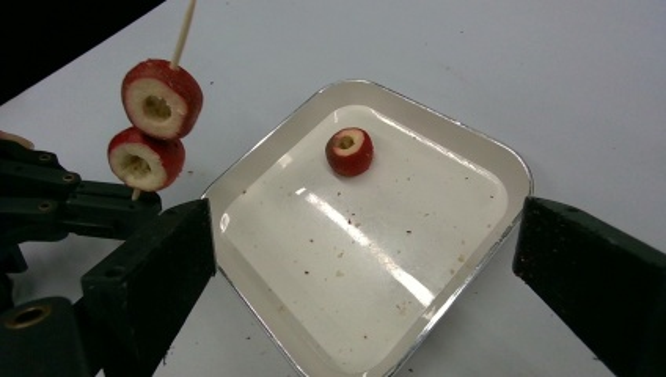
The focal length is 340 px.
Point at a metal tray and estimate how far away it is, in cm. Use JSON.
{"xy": [352, 255], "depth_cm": 18.4}
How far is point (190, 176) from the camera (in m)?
0.252
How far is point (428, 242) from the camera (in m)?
0.177
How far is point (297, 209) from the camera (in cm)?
20.9
